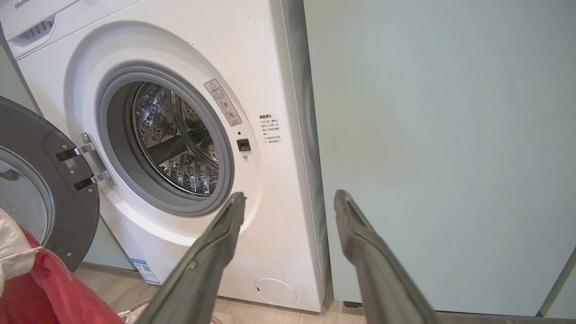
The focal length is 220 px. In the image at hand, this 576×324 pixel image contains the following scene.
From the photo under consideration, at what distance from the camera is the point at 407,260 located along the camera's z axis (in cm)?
41.6

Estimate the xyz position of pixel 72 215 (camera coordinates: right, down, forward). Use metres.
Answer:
(-0.491, 0.122, 0.482)

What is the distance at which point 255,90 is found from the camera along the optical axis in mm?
332

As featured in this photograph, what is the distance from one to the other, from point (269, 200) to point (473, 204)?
13.34 inches

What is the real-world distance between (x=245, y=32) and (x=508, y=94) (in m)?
0.35

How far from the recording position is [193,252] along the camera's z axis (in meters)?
0.07

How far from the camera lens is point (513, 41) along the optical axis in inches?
9.62

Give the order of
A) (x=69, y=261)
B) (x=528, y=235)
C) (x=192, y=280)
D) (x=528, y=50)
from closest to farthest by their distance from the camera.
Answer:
(x=192, y=280) → (x=528, y=50) → (x=528, y=235) → (x=69, y=261)

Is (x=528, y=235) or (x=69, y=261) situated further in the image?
(x=69, y=261)

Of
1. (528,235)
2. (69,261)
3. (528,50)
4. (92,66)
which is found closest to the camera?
(528,50)

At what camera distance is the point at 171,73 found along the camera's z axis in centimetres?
37.4

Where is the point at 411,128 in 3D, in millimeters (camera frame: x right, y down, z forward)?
(178, -48, 312)

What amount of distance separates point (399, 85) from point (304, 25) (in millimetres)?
153

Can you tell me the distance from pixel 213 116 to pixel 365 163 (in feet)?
0.90

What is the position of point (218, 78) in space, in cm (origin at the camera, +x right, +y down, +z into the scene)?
(-11.1, -13.6, 35.3)

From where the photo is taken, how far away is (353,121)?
1.067 ft

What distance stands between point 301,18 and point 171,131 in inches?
23.58

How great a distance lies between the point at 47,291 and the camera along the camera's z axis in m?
0.22

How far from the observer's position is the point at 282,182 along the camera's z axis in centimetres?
39.6

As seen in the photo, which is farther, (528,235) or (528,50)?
(528,235)

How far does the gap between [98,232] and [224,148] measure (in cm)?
59.0

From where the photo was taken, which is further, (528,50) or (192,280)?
(528,50)

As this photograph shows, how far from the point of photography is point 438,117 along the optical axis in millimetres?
297
